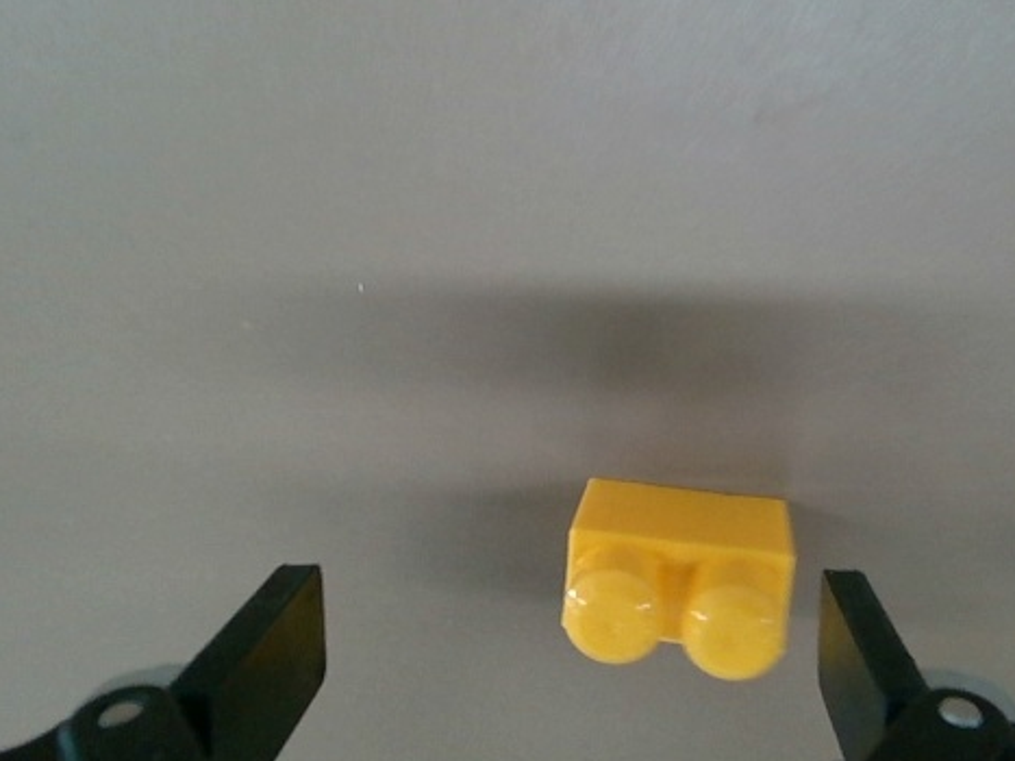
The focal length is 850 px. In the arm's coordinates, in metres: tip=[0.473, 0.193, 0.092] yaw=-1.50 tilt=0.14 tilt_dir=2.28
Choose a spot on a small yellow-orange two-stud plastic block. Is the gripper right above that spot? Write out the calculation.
Small yellow-orange two-stud plastic block: at (692, 566)
Going straight down, the gripper lands at: (630, 418)
Gap right in the picture ≈ 0.020 m
Gap up in the picture ≈ -0.028 m
Picture right, in the arm's axes = (cos(yaw), sin(yaw)) = (cos(-1.50), sin(-1.50)) = (0.071, -0.997)
Picture up, in the arm's axes = (-sin(yaw), cos(yaw)) = (0.997, 0.071)
Move = gap right * picture right + gap up * picture up = 0.020 * (0.071, -0.997) + (-0.028) * (0.997, 0.071) = (-0.026, -0.022) m
Goal = tip + move = (0.473, 0.193) + (-0.026, -0.022) = (0.447, 0.171) m
Length of the move = sqrt((-0.026)^2 + (-0.022)^2) = 0.034 m
Lined up (within 0.02 m)? 0.034 >= 0.02, so no
